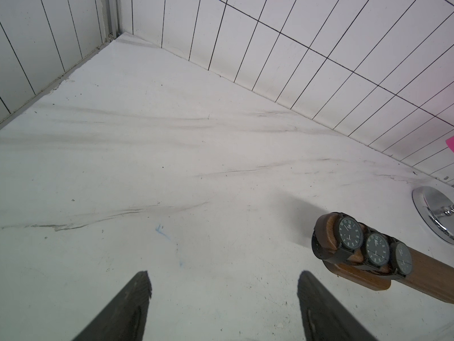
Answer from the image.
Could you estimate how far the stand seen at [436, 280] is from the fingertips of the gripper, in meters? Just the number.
0.368
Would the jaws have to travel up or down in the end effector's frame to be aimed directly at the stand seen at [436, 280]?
down
